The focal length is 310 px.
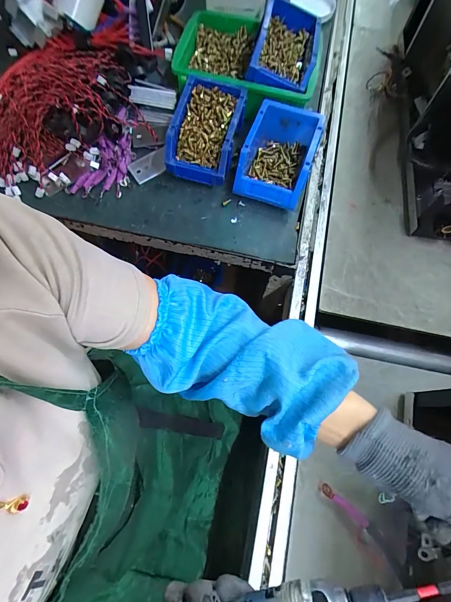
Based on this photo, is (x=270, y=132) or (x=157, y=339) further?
(x=270, y=132)

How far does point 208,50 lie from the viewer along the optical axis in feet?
1.906

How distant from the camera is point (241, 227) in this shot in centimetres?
51.6

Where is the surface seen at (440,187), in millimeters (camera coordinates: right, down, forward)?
(388, -203, 553)

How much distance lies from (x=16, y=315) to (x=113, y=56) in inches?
23.92

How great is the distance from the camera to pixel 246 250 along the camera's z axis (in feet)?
1.642

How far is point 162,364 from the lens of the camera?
0.288 m

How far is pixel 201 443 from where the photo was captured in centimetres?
51.8

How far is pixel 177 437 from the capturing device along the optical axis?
0.487 meters

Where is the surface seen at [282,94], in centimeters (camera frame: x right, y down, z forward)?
(9.7, -34.8, 51.8)

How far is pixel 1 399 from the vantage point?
0.591ft

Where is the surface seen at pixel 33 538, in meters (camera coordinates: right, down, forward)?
(-0.128, 0.159, 0.206)

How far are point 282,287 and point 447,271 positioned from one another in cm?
27.1

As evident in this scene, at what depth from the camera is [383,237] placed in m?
0.534

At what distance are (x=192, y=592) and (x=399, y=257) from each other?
0.519m

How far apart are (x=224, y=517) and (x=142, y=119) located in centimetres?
73.4

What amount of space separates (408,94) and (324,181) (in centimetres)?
27.3

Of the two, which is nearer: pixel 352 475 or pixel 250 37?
pixel 352 475

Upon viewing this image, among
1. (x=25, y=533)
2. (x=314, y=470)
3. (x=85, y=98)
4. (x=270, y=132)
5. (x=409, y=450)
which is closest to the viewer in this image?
(x=25, y=533)

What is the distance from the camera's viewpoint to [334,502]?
402 millimetres

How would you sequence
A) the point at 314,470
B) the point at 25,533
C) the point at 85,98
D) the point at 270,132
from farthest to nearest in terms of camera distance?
the point at 270,132 > the point at 85,98 > the point at 314,470 > the point at 25,533

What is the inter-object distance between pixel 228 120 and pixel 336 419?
18.74 inches

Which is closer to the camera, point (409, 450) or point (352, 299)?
point (409, 450)
